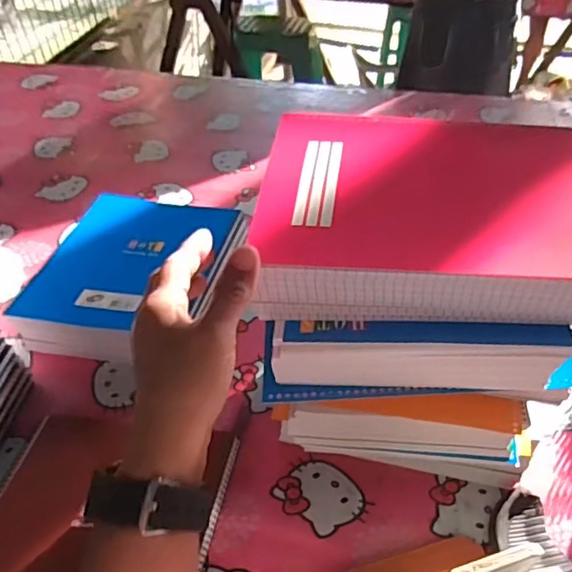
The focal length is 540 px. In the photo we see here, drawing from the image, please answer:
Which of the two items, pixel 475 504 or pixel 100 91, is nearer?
pixel 475 504

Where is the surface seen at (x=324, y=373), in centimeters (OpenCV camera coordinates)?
(3.0, 6.6, 39.0)

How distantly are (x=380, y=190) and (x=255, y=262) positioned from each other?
14.0cm

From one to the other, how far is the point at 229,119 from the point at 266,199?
78.5 cm

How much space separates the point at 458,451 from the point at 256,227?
269 mm

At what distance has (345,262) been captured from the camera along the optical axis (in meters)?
0.340

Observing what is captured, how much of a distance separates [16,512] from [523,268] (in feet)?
1.622

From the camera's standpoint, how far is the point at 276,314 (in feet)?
1.199

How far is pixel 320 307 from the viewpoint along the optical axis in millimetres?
360

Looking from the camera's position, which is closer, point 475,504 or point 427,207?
point 427,207

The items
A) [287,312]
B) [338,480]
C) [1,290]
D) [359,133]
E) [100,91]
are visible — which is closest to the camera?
[287,312]

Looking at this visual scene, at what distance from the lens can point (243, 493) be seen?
0.510m

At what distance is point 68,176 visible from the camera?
39.38 inches

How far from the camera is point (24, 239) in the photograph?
865mm

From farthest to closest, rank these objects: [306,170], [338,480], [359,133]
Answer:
1. [338,480]
2. [359,133]
3. [306,170]

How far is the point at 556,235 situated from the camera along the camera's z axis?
34.6 centimetres

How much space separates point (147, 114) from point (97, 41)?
63.91 inches

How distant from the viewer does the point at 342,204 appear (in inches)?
15.39

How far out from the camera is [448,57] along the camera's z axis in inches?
65.40

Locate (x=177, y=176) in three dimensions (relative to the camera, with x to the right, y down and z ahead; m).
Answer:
(-0.172, -0.171, 1.007)

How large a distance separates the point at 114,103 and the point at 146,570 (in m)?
1.111

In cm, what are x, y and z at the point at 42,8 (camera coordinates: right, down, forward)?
(-89.7, -101.6, 252.3)
